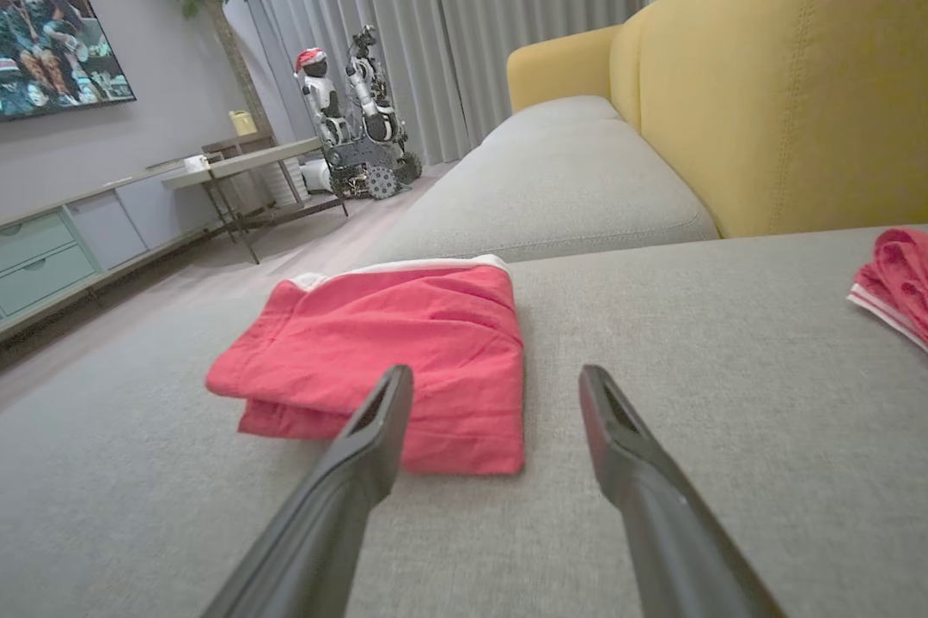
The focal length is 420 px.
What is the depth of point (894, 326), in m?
0.226
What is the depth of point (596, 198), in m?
0.635
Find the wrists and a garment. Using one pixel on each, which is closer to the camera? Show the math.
Wrists: pixel (335, 532), depth ≈ 6.7 cm
Garment: pixel (395, 343), depth ≈ 23.9 cm
Compare the depths: 6.7 < 23.9
Answer: wrists
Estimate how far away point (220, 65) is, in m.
2.843
